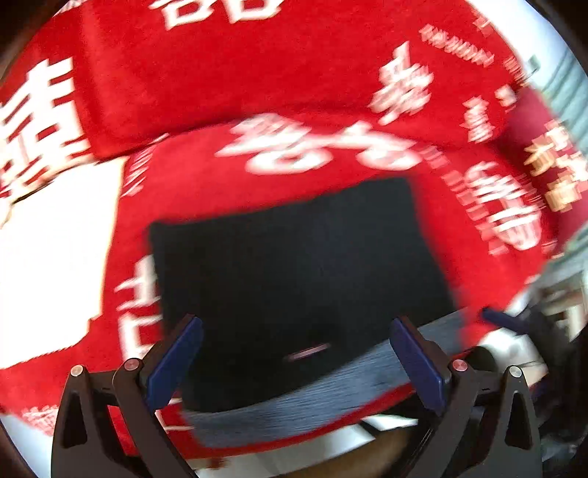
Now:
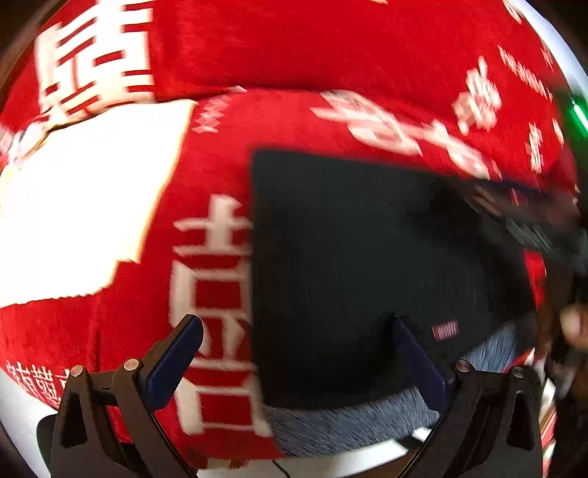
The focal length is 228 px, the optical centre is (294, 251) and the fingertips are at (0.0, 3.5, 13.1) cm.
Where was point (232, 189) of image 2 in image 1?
[151, 250]
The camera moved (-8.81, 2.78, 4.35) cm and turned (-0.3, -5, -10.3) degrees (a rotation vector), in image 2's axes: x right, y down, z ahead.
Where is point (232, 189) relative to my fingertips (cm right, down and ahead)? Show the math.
In image 1: (151, 250)
Lens distortion: too large to triangulate
Depth by eye ~ 20.3 cm
Right of the camera ~ -5.8 cm
Down from the camera ~ -5.7 cm
Offset = (right, down, depth) - fingertips = (-5.8, -5.7, 20.3) - (0.0, 3.5, 13.1) = (-5.8, -9.2, 7.2) cm
Between the fingers? no
